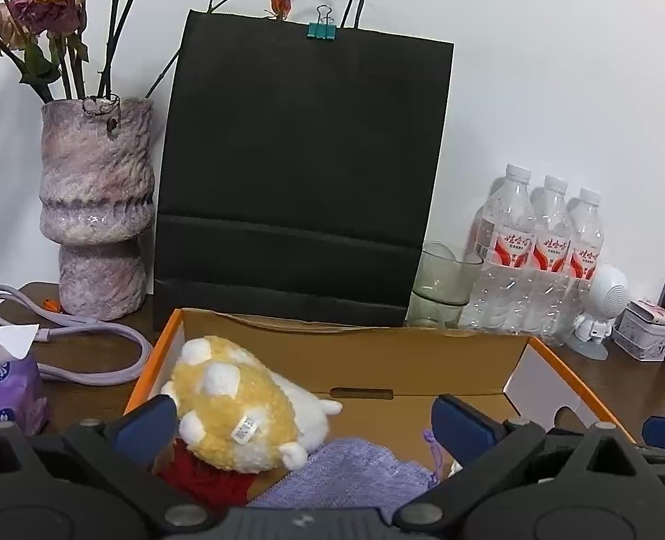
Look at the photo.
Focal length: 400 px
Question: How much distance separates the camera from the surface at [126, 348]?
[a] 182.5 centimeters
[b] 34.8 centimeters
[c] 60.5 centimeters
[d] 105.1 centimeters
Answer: b

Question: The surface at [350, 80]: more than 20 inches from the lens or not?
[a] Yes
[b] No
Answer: b

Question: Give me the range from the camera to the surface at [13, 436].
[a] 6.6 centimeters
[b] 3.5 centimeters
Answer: a

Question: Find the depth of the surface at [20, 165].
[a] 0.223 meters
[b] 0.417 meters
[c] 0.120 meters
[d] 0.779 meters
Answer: b

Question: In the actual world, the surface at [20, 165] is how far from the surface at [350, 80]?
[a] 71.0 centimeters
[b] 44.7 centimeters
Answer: b

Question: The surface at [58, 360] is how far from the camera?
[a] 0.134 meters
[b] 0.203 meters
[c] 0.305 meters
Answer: c

